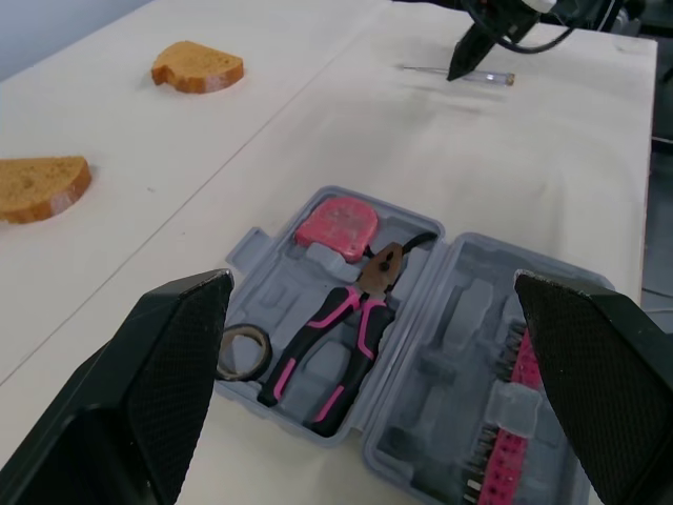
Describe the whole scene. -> An open grey tool case lies on a pale table, holding pliers, a roll of tape, a red tape measure and a pink strip with bits. Two slices of bread sit on the table at the upper left, and a screwdriver lies near a dark gripper-like device at the top right. Two black gripper fingers reach in from the bottom corners.
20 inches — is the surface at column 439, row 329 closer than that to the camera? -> yes
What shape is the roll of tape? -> It is a round ring with an open center.
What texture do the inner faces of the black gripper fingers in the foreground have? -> A fine, grid-like mesh texture
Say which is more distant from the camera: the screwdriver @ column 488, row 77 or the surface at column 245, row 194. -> the screwdriver @ column 488, row 77
